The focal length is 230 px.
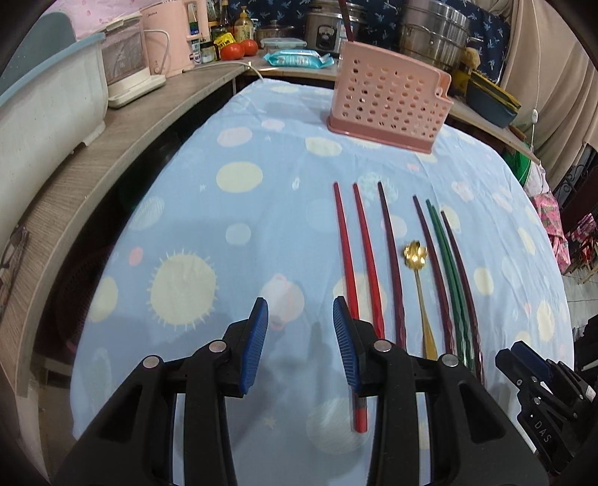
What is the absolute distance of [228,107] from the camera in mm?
350

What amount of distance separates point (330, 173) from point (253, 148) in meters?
0.102

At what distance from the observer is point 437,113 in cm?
26.4

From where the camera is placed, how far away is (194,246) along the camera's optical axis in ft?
0.627

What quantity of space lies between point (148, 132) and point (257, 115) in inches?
6.85

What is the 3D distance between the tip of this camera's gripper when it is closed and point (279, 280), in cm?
5.3

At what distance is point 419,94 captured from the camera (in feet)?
0.795

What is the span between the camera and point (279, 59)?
49.9cm

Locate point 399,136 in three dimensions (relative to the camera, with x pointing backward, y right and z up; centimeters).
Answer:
(-30.7, 15.6, 16.6)

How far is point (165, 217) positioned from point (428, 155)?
0.386 meters

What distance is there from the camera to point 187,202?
0.220 m

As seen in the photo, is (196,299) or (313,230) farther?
(313,230)

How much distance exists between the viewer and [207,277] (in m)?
0.176

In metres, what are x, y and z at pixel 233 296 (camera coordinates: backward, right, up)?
(-0.170, -0.051, -0.042)

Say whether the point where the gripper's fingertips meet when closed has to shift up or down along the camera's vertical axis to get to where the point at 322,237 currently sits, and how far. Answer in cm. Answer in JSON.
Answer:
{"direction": "up", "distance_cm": 3.9}

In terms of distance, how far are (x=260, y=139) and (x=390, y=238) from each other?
207 millimetres

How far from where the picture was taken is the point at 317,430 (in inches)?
4.66

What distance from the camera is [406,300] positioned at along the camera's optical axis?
17.8 centimetres

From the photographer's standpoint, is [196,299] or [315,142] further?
[315,142]

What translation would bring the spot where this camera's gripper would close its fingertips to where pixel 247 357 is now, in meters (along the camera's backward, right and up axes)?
(0.055, -0.019, -0.008)

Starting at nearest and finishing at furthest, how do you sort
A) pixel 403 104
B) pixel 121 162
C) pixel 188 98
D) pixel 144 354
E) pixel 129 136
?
pixel 144 354, pixel 121 162, pixel 129 136, pixel 403 104, pixel 188 98

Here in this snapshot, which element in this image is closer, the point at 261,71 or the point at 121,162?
the point at 121,162

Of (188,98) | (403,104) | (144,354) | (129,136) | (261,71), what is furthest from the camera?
(261,71)

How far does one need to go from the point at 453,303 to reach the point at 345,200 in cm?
15.2

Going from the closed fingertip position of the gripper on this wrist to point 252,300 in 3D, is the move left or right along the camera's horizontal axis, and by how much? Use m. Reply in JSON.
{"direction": "left", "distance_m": 0.036}

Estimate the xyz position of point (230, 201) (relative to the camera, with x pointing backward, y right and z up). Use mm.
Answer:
(-223, -70, 41)

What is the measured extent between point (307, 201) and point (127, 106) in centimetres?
43.6
